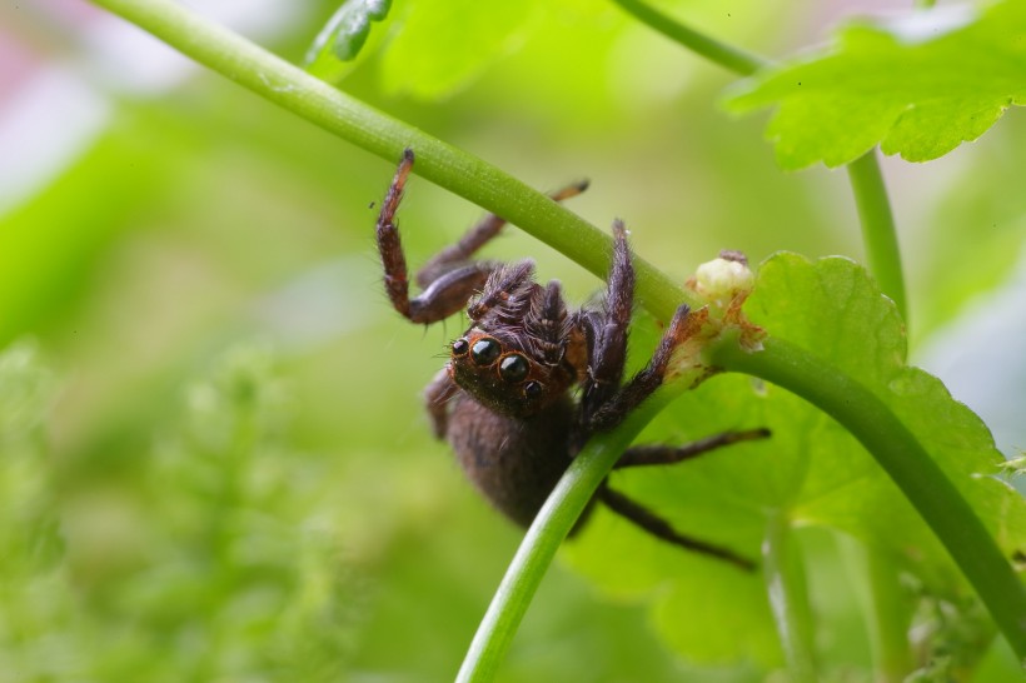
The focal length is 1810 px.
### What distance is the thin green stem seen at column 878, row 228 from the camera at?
2.3 inches.

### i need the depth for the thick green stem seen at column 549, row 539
2.0 inches.

